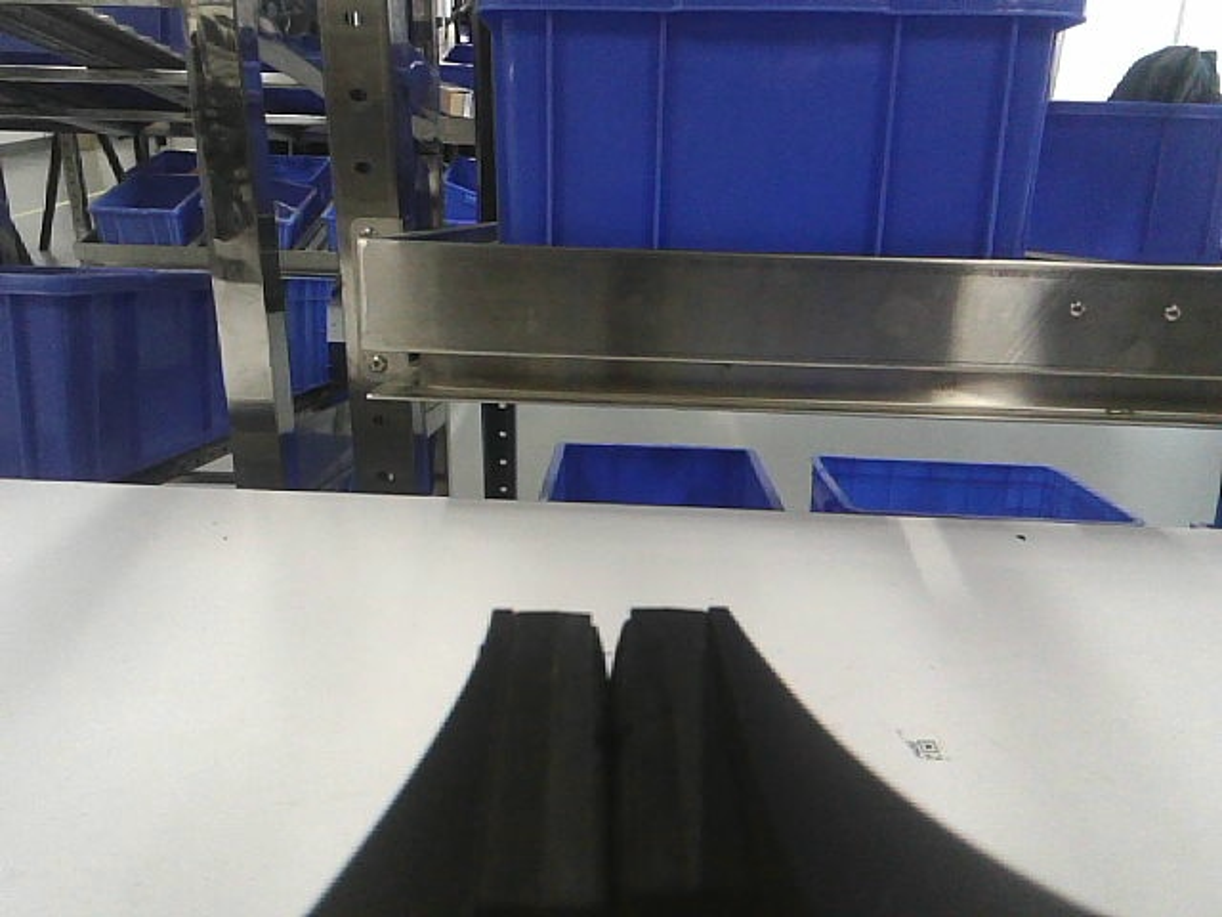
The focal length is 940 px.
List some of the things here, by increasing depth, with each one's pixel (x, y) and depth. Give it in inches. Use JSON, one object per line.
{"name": "blue plastic bin", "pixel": [833, 127], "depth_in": 22.6}
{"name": "metal shelving rack", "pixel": [445, 316], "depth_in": 23.5}
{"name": "blue plastic bin", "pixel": [105, 373], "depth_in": 30.3}
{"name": "metal shelving rack", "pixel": [117, 81], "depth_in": 39.0}
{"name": "blue plastic bin", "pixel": [1125, 182], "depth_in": 41.8}

